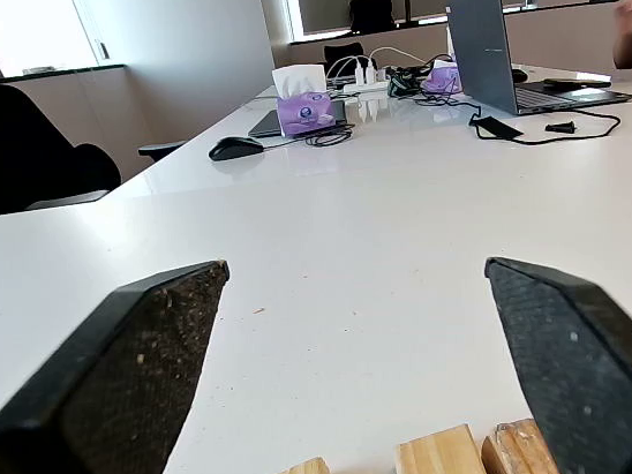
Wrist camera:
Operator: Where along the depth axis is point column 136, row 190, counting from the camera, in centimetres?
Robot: 66.1 centimetres.
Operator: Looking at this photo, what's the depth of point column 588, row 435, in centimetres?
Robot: Roughly 5.5 centimetres.
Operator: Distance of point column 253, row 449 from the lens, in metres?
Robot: It's about 0.190 metres away.
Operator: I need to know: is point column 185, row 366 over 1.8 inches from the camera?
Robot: yes
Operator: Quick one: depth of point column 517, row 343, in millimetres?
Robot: 78 millimetres from the camera.
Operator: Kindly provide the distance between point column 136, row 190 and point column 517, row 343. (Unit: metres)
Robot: Around 0.697 metres.
